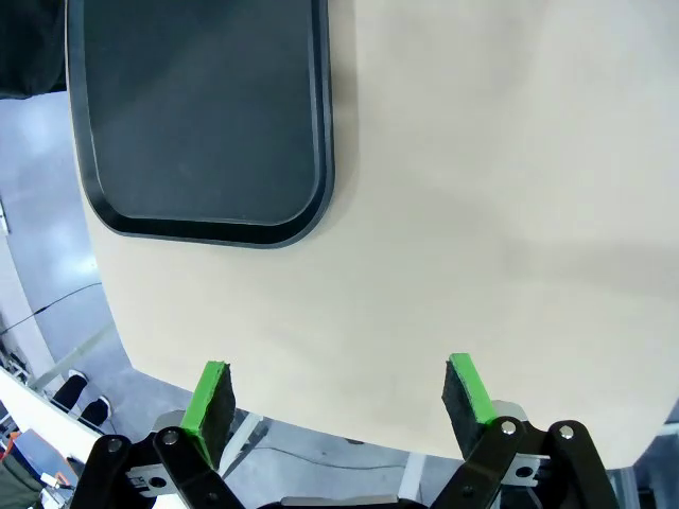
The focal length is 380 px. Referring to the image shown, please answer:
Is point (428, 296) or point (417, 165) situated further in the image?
point (428, 296)

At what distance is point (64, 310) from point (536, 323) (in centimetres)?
270.9

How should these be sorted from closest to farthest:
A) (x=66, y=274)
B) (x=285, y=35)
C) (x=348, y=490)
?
(x=285, y=35)
(x=348, y=490)
(x=66, y=274)

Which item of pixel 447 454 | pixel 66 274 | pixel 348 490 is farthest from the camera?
pixel 66 274

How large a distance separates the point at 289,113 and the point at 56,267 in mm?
2391

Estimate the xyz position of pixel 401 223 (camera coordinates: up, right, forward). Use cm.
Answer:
(2.5, 4.1, 24.7)

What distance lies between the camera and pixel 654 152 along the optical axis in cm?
17.1

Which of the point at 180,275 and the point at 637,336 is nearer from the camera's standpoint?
the point at 637,336

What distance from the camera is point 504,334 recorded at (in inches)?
10.00

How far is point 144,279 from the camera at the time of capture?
35.5 cm

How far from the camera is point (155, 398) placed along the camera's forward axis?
2.076 metres

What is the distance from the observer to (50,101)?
1.439 m

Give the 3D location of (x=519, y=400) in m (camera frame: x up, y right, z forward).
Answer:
(-0.111, 0.145, 0.271)

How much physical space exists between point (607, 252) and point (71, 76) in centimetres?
47.1

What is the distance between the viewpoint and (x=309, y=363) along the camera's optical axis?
324mm

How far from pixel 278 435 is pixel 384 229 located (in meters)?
1.704

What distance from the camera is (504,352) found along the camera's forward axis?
0.260m

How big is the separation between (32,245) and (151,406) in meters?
1.327

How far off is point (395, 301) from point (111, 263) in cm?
30.2

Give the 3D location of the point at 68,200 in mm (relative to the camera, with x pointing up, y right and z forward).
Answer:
(318, -1402, 1632)

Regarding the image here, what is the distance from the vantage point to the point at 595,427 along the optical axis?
257 millimetres

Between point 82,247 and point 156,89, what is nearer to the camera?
point 156,89

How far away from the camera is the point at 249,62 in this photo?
0.230 meters
